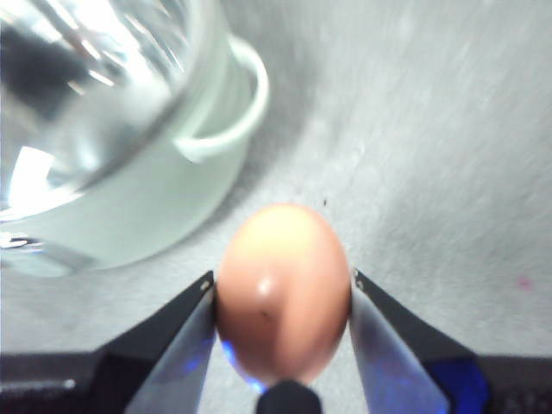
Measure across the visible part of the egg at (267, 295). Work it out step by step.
Physical size ≈ 3.9 cm
Endpoints: (217, 297), (350, 293)
Apparent size = sqrt((350 - 217)^2 + (297 - 293)^2) = 133 px
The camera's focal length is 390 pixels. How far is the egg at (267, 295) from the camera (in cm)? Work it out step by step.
Distance = focal length * physical size / apparent size = 390 * 3.9 / 133 = 11.4 cm
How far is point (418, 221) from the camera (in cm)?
31.3
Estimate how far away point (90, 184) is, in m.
0.195
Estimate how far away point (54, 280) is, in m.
0.327
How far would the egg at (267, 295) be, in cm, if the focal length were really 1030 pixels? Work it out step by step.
Distance = focal length * physical size / apparent size = 1030 * 3.9 / 133 = 30.2 cm
